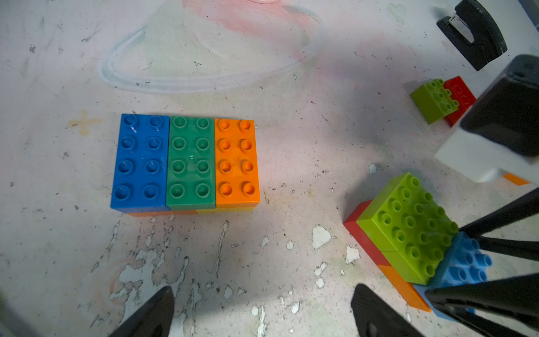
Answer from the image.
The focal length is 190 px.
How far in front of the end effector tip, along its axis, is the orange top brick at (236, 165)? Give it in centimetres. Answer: 6.8 centimetres
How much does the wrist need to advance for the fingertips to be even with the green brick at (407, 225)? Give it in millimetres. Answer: 55 millimetres
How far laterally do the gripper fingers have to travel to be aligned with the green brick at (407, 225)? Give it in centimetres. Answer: right by 11.3 centimetres
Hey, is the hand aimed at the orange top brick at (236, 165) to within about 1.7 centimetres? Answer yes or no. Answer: no
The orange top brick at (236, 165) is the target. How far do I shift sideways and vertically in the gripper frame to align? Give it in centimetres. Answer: left by 2.0 centimetres, up by 3.3 centimetres
